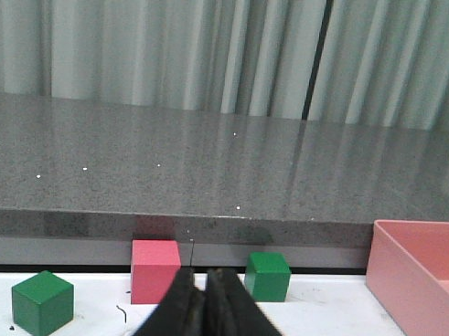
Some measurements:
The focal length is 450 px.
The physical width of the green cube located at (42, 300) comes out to 7.1 cm.
